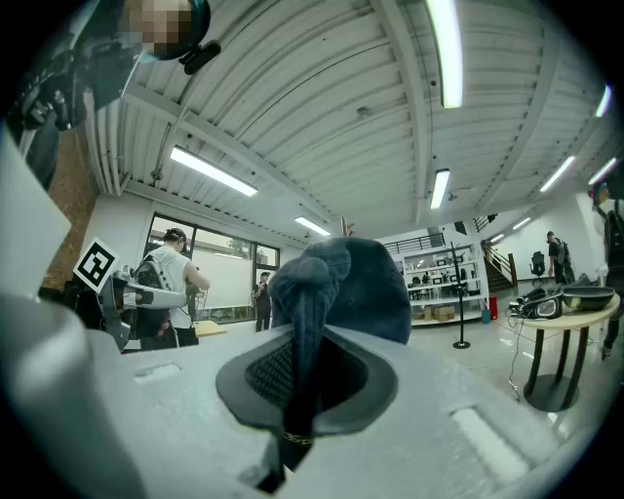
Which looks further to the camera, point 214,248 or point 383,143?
point 214,248

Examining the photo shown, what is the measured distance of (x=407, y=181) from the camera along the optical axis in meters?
2.172

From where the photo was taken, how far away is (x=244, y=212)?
3008 mm

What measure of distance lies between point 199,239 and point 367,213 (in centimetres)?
383.7

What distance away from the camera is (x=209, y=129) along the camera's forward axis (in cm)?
110.8

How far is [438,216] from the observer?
10.088 ft

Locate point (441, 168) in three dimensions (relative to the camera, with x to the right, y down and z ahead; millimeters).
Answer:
(2045, -1300, 1737)

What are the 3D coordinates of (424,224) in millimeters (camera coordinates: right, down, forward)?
(3100, -686, 3512)

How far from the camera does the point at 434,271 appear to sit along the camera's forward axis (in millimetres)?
2920

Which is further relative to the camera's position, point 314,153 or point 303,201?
point 303,201

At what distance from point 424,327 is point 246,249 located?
15.939 feet

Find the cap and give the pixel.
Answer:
(335, 291)

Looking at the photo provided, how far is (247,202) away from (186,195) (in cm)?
120.3

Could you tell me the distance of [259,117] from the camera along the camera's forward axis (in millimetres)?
1178

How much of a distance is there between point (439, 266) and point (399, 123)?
3.133 metres

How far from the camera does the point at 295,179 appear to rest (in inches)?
85.74

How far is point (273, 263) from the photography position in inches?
173.68

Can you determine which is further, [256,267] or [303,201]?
[256,267]
